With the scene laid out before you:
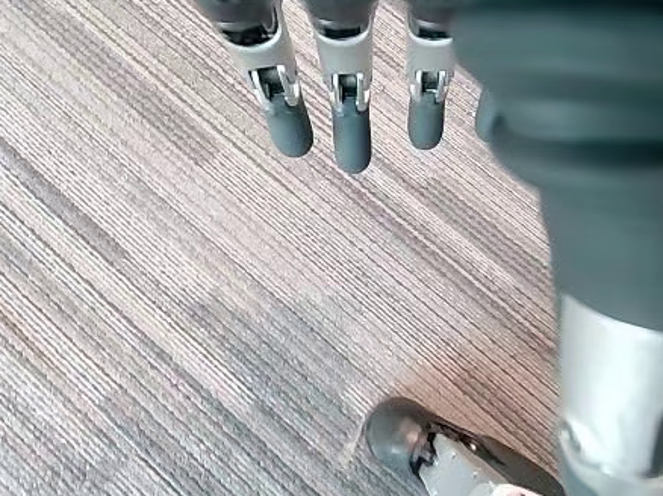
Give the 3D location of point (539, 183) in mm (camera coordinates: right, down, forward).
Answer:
(24, -8, 50)

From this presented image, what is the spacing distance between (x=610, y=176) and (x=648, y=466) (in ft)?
0.137

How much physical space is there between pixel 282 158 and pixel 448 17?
0.413 metres

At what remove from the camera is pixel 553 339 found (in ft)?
1.377

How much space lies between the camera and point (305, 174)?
0.480 metres

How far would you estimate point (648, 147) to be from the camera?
1.61 inches

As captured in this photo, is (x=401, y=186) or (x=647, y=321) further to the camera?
(x=401, y=186)

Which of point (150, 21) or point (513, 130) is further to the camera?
point (150, 21)

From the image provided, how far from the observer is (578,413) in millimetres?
61

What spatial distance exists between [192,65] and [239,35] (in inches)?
17.31

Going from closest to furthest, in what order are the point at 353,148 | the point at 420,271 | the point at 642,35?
the point at 642,35, the point at 353,148, the point at 420,271

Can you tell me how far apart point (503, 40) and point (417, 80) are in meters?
0.101

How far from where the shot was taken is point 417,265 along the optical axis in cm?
44.8

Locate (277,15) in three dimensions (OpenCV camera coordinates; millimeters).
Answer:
(-12, -55, 106)

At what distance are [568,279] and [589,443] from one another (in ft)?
0.084

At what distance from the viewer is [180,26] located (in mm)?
514

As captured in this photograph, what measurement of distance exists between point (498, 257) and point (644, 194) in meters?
0.427

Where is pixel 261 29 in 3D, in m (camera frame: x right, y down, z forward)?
(-0.016, -0.053, 0.110)

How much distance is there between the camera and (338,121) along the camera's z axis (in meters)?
0.158

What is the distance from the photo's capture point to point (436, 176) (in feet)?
1.546

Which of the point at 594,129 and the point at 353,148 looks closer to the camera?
the point at 594,129

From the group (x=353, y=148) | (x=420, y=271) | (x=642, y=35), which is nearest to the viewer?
(x=642, y=35)

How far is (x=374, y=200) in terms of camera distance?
0.469m
